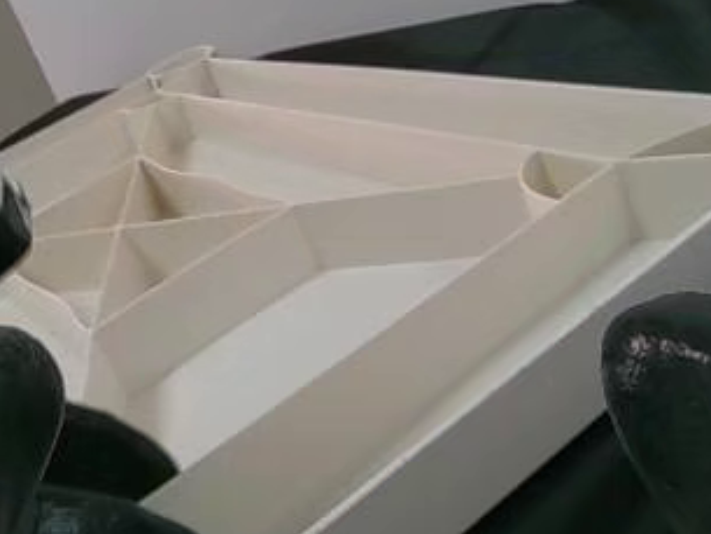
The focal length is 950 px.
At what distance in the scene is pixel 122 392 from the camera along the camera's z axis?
333 millimetres

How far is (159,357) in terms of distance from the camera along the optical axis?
34.0cm

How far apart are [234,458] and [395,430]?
45mm

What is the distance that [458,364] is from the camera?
0.849 feet

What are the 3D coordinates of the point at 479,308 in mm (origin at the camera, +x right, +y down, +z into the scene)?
(33, 11, 262)

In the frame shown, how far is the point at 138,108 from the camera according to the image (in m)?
0.598

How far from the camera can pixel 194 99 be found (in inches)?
22.62

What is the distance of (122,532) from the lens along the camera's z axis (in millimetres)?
198

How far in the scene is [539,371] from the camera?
0.232 m

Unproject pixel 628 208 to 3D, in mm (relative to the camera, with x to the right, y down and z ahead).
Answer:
(81, -18, 293)

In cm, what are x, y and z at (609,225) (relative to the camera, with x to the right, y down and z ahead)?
(7.5, -1.3, 28.9)

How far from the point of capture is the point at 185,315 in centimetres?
34.4

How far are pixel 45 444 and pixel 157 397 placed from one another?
246 mm

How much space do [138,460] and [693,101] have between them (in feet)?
0.657

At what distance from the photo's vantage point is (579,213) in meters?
0.283

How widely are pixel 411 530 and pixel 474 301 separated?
0.069 m

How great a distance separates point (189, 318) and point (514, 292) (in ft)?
0.427
